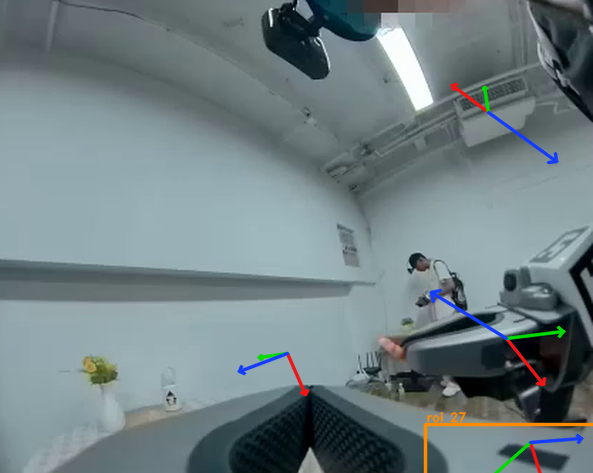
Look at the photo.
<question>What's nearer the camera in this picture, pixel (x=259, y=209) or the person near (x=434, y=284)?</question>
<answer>Pixel (x=259, y=209)</answer>
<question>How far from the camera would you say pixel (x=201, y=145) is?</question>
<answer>1.58 m</answer>
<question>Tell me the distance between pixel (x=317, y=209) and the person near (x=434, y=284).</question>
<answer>1.75 m</answer>
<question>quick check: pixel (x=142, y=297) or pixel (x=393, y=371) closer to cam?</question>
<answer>Pixel (x=142, y=297)</answer>
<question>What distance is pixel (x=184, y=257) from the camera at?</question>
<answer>1.16 m</answer>
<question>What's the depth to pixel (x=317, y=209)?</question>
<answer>2.45 m</answer>
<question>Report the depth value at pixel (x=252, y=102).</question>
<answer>1.99 m</answer>
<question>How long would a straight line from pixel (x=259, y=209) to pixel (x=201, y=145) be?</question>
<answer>0.68 m</answer>
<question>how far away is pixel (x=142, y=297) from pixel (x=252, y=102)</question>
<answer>1.94 m</answer>
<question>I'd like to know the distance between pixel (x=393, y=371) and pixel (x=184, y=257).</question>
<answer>2.96 m</answer>
